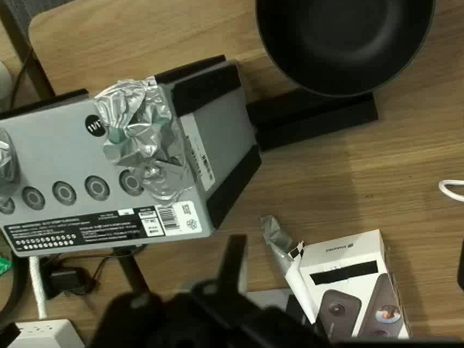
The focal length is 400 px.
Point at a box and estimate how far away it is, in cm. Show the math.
Pixel: (340, 279)
Opposite edges: (303, 308), (394, 280)
Size in the image = √((394 − 303)² + (308 − 280)²) = 95 px
Physical size ≈ 13.0 cm
Distance from the camera = focal length × physical size ÷ size in the image = 400 × 13.0 ÷ 95 = 54.7 cm
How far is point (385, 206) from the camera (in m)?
0.54
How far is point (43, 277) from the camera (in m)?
0.70
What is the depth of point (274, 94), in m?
0.51
